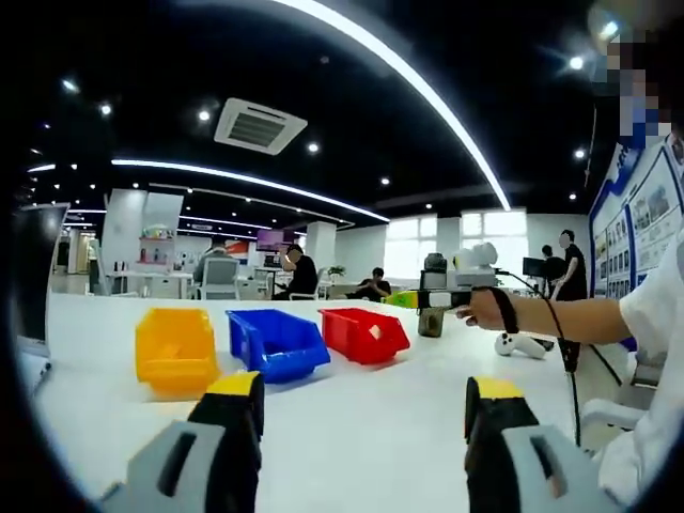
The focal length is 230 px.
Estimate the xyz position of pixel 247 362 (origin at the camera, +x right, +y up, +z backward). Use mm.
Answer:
(-168, -137, -299)

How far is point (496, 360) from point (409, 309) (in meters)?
0.731

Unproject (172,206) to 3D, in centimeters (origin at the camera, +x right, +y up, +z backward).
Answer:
(-301.8, 109.9, -266.2)

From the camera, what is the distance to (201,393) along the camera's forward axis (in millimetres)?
204

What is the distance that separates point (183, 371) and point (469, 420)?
281 millimetres

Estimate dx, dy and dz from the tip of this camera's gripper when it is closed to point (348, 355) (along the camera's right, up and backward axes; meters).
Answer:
(-0.012, -0.104, -0.284)

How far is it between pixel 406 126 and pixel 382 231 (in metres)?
3.626

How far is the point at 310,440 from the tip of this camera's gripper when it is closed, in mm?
125

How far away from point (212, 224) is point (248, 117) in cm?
445.1

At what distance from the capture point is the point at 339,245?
6.673m

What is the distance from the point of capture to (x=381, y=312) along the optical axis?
1015 millimetres

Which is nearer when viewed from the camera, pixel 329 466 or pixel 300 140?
pixel 329 466

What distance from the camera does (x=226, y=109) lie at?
4.886 ft

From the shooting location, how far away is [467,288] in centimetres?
32.1

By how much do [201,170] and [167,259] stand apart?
159.3cm

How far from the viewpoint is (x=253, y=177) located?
3432 millimetres

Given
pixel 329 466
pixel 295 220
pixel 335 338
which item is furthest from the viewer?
pixel 295 220

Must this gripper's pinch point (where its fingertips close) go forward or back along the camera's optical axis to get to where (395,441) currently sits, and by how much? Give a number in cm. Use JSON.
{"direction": "forward", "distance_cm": 5.1}

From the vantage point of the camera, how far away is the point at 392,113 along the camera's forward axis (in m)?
2.127

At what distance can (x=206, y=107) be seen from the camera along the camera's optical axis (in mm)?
1594

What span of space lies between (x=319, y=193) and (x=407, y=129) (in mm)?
2514

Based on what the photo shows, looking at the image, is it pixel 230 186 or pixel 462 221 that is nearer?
pixel 230 186

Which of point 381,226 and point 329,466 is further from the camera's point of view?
point 381,226

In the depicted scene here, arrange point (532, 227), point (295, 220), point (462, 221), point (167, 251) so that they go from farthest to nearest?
point (295, 220), point (462, 221), point (532, 227), point (167, 251)

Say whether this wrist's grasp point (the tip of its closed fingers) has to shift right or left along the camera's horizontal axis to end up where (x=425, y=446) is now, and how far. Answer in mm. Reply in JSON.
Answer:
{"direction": "right", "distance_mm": 70}

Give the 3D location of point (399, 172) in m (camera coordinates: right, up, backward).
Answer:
(0.747, 1.779, -3.649)

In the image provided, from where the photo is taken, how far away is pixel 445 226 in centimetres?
510.1
